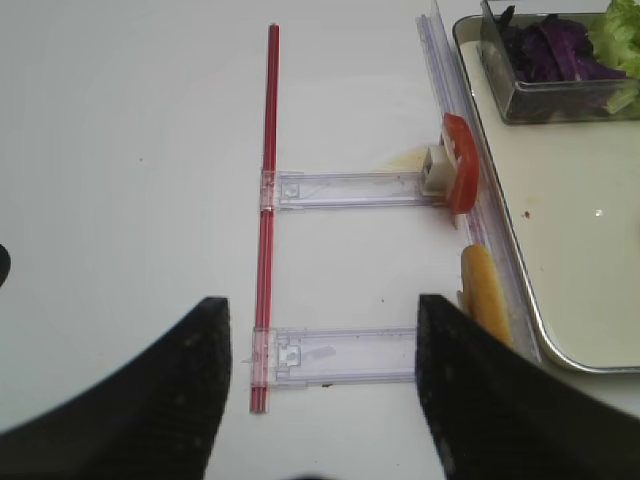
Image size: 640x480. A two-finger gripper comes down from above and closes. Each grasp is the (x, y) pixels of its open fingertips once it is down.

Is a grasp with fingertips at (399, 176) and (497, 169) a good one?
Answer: Yes

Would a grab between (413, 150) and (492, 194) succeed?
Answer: Yes

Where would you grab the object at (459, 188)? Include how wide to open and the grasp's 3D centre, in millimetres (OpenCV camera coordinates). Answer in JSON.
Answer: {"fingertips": [[409, 163], [485, 176]], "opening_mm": 59, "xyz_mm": [99, -37, 384]}

